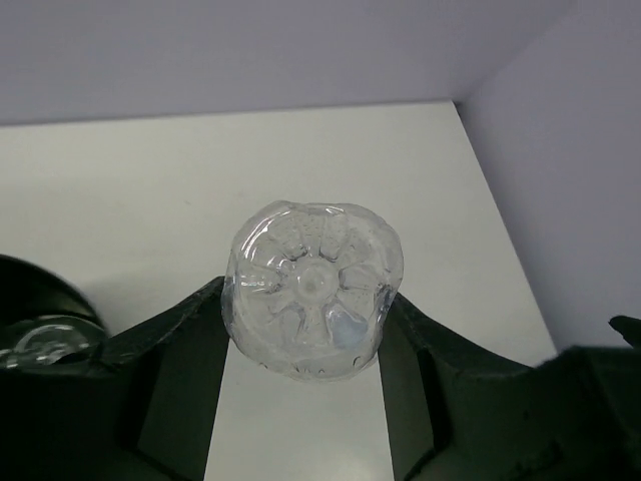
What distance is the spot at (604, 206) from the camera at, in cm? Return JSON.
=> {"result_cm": 69.5}
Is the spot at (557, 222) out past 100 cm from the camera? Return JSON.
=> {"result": false}
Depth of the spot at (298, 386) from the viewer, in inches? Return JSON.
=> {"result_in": 22.1}
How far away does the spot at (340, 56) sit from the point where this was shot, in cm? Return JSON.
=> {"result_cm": 59.0}
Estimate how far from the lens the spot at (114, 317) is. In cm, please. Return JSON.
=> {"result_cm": 50.4}
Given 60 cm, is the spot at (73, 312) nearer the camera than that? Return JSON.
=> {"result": true}
